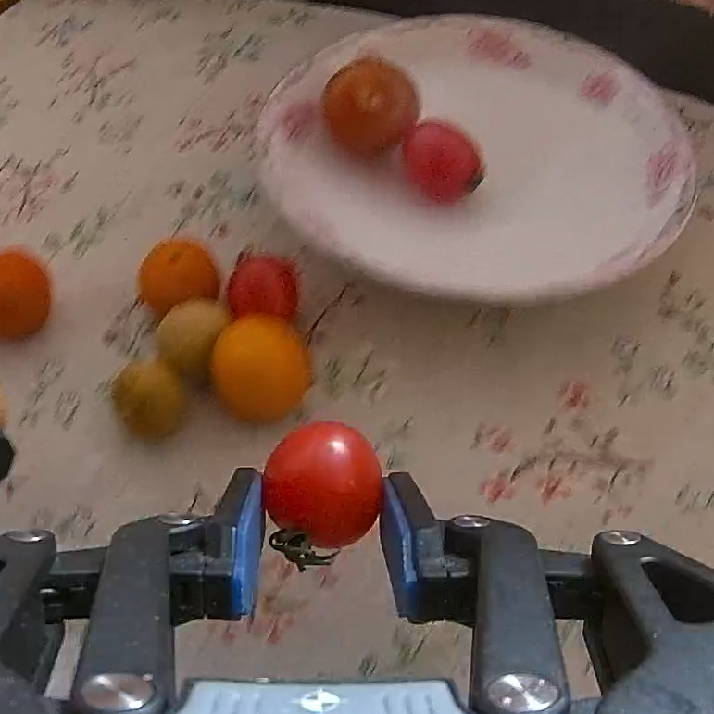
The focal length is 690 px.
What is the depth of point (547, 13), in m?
0.331
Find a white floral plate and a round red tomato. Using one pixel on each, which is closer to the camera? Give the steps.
White floral plate: at (587, 192), depth ≈ 27.2 cm
Round red tomato: at (263, 283), depth ≈ 23.8 cm
Depths: 23.8 < 27.2
Closer to the camera: round red tomato
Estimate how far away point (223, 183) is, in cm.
30.4
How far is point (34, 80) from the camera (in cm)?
37.4
